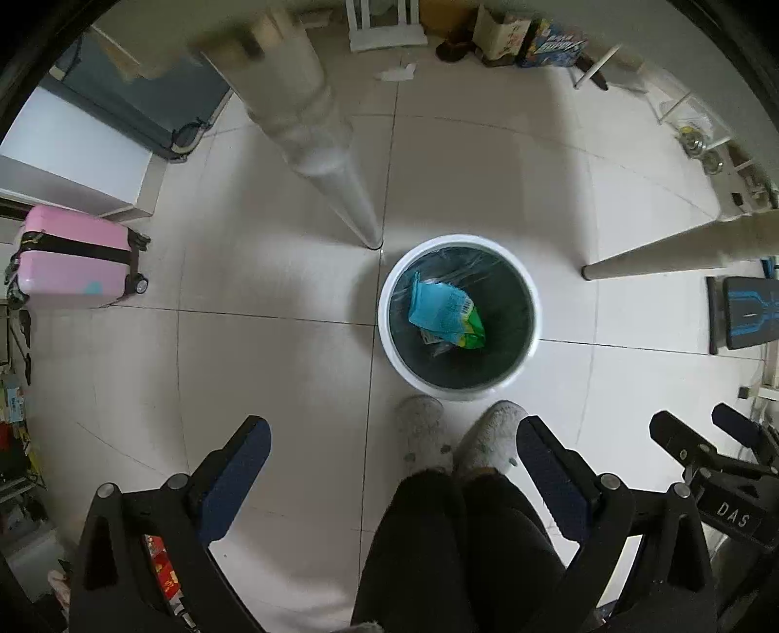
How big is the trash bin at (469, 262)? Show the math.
True size: about 22.0 cm
Edge pixels: (459, 234), (459, 400)
Apparent size = 400 - 234 = 166 px
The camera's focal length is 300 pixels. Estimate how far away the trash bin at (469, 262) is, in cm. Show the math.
Depth = focal length * true size / apparent size = 300 * 22.0 / 166 = 39.8 cm
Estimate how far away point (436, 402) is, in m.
0.615
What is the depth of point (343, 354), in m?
0.629
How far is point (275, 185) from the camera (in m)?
0.625
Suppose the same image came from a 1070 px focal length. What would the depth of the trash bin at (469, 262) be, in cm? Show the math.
Depth = focal length * true size / apparent size = 1070 * 22.0 / 166 = 141.8 cm
